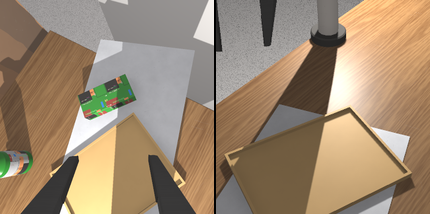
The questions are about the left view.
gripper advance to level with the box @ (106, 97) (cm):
28.9
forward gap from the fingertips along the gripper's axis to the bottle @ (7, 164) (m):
0.192
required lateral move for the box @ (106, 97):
left
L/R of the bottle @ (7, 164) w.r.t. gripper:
left
